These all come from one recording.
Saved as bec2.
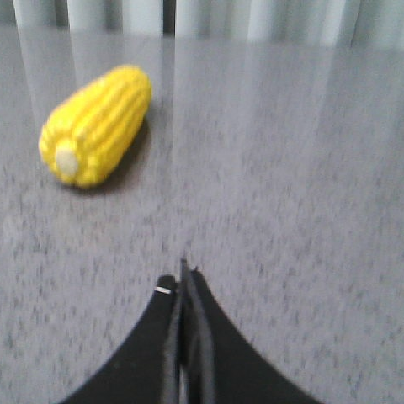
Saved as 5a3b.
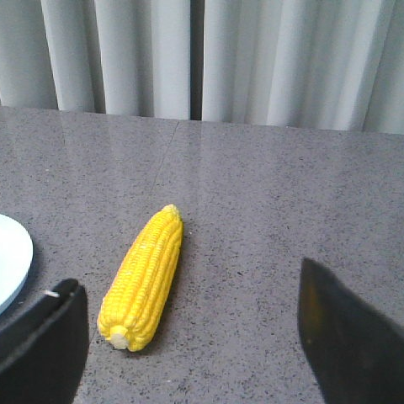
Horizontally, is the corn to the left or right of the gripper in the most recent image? left
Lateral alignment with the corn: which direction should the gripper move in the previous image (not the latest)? left
